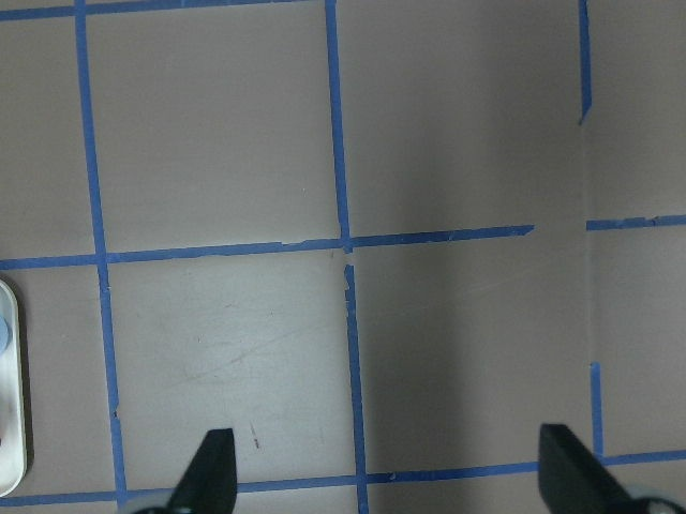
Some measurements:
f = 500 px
i need the depth for pixel column 471, row 156
(a) 153.5 cm
(b) 48.7 cm
(c) 86.4 cm
(b) 48.7 cm
Find the depth of pixel column 293, row 97.
(a) 48.2 cm
(b) 9.4 cm
(c) 27.9 cm
(d) 16.2 cm
(a) 48.2 cm
What's the z-distance of pixel column 308, row 197 from the camera?
(a) 48.7 cm
(b) 31.5 cm
(a) 48.7 cm
What's the spatial distance between pixel column 53, row 272 and pixel column 546, row 156?
(a) 11.5 cm
(b) 30.5 cm
(c) 18.8 cm
(d) 49.7 cm
(d) 49.7 cm
How far from the camera would you say pixel column 546, row 156 is?
(a) 29.9 cm
(b) 79.4 cm
(c) 18.3 cm
(d) 48.7 cm
(d) 48.7 cm
what is distance between pixel column 308, row 197 and pixel column 471, row 156
(a) 31.0 cm
(b) 8.7 cm
(c) 16.4 cm
(d) 58.6 cm
(c) 16.4 cm
Distance of pixel column 176, row 259 from the lens?
(a) 84.4 cm
(b) 28.4 cm
(c) 48.9 cm
(c) 48.9 cm
